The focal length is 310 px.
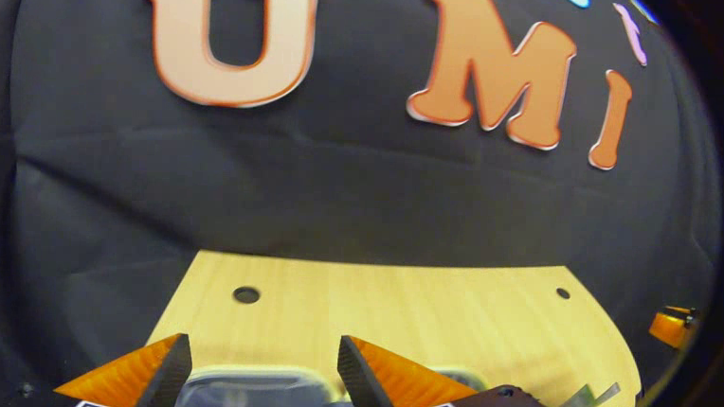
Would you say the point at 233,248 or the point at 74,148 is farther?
the point at 233,248

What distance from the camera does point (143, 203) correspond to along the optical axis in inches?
19.47

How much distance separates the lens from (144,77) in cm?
36.7

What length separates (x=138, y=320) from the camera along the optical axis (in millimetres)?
557

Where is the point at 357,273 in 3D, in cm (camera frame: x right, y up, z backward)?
(-0.4, -17.6, -67.0)

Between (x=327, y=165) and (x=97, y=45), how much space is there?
497 millimetres

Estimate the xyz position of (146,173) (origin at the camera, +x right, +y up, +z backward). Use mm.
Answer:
(-402, 71, -466)

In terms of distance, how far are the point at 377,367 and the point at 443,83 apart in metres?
0.50

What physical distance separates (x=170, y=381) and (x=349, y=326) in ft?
1.53

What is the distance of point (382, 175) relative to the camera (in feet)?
1.86

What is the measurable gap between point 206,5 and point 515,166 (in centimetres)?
64.2

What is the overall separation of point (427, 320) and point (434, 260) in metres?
0.19

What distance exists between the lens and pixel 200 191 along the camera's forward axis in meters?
0.52

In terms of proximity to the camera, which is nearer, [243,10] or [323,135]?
[243,10]

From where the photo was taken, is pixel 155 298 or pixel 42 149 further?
pixel 155 298

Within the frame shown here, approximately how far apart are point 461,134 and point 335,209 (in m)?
0.30

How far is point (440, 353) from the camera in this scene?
0.48 m

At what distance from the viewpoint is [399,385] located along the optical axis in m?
0.10

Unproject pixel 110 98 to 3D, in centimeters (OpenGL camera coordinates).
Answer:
(-41.4, 22.1, -36.1)

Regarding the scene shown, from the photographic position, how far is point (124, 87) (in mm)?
361

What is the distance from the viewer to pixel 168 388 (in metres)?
0.08
